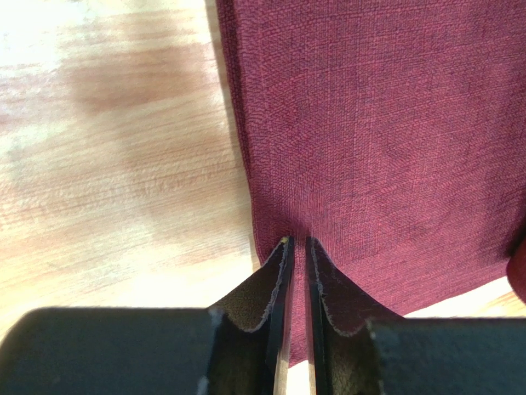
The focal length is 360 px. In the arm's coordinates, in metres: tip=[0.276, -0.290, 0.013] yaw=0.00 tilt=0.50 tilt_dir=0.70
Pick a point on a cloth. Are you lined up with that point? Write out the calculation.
Cloth: pixel (424, 107)
Spot straight below the gripper: (296, 240)
Gap right in the picture ≈ 0.051 m
Gap up in the picture ≈ 0.054 m
Picture right, in the arm's axes = (cos(yaw), sin(yaw)) = (cos(0.00), sin(0.00)) = (1.000, 0.000)
Picture up, in the arm's axes = (-sin(yaw), cos(yaw)) = (0.000, 1.000)
Move = gap right × picture right + gap up × picture up = 0.051 × (1.000, 0.000) + 0.054 × (0.000, 1.000) = (0.051, 0.054) m
Goal = tip + move = (0.276, -0.290) + (0.051, 0.054) = (0.327, -0.236) m
Distance to move = √(0.051² + 0.054²) = 0.074 m
Lined up (within 0.02 m)? 0.074 ≥ 0.02, so no
